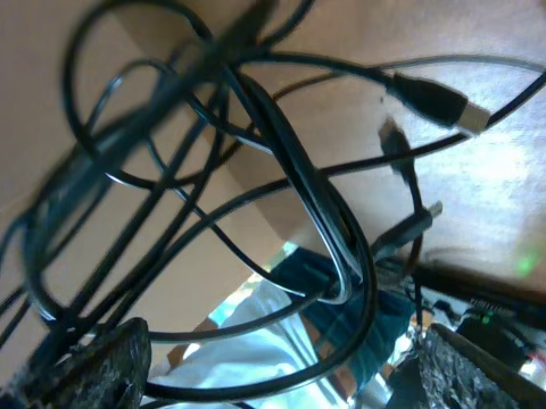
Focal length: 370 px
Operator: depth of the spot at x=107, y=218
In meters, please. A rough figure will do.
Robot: 0.70
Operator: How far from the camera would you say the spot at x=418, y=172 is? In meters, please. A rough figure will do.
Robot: 0.33
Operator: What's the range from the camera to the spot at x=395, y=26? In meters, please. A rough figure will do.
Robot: 0.25
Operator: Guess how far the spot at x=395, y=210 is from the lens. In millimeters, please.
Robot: 408
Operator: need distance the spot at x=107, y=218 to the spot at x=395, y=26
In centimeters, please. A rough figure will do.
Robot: 62
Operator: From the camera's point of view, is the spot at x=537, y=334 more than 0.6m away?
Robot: no
